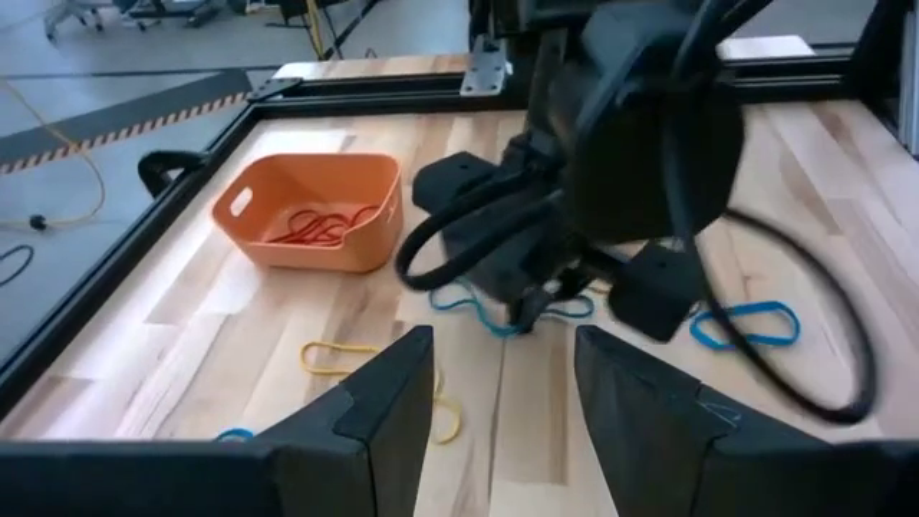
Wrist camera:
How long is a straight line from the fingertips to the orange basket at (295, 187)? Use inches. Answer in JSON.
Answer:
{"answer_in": 15.8}
